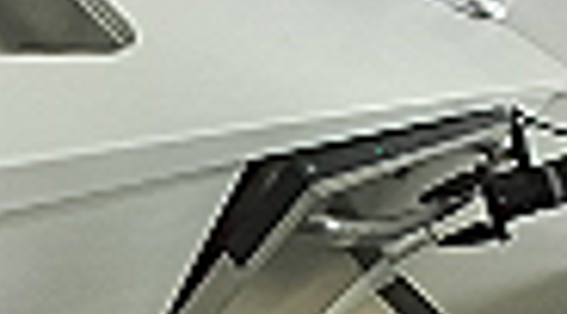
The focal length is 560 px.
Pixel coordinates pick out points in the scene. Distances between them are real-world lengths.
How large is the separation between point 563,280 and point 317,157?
1118 millimetres

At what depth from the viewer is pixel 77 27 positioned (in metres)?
0.53

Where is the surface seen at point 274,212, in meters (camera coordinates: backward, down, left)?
(-0.591, 0.059, 0.010)

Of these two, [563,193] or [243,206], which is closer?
[243,206]

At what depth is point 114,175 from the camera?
0.39 metres

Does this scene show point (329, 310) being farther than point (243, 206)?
Yes

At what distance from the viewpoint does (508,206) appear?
2.392 feet

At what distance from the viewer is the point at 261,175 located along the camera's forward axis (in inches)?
22.67

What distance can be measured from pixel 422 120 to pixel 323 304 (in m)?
0.71

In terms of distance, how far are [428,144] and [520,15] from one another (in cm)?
73.3

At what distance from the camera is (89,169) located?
0.36 metres

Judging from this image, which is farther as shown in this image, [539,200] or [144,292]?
[539,200]

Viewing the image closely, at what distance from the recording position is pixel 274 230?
0.60 m

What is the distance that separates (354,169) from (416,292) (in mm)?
1231

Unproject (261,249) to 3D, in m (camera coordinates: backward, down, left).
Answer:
(-0.618, 0.103, 0.024)

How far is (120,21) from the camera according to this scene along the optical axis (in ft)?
1.65

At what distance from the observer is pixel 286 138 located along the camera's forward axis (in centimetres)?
50.2

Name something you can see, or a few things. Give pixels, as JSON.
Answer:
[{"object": "door", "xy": [286, 292]}, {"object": "bar handle", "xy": [372, 230]}]
